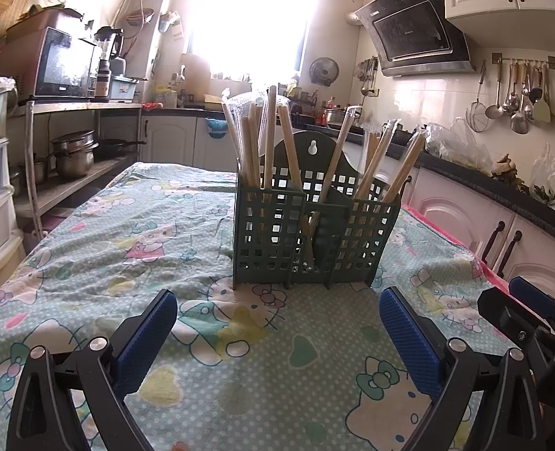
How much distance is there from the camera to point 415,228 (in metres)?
0.51

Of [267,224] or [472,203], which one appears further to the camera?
[472,203]

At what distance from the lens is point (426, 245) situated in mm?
428

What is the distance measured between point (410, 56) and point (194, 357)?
6.047ft

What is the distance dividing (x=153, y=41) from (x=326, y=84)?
5.404 feet

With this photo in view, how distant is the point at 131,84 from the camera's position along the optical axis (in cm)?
125.2

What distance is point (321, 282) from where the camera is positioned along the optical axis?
0.28 metres

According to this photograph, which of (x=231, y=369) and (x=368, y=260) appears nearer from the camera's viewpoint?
(x=231, y=369)

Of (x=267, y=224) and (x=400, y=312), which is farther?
(x=267, y=224)

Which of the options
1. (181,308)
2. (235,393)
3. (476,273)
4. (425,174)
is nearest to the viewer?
(235,393)

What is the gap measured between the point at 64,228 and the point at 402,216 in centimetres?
70.8

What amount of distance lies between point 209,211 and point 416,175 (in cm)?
67.3

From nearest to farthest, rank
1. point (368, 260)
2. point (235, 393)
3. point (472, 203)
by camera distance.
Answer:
1. point (235, 393)
2. point (368, 260)
3. point (472, 203)

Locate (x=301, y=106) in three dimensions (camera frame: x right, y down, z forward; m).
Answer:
(0.225, -1.095, 2.109)

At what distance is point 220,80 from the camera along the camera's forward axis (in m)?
2.00

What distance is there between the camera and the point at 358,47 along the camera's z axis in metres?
1.97

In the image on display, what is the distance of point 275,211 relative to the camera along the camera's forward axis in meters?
0.23

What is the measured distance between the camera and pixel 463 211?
53.9cm

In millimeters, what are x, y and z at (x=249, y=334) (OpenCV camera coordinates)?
(-23, 92, 197)

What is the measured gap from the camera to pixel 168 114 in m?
1.53

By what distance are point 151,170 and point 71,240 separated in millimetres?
348

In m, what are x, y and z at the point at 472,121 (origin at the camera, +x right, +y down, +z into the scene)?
(0.987, -0.528, 0.890)

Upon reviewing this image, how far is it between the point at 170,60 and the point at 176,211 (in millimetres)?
2181
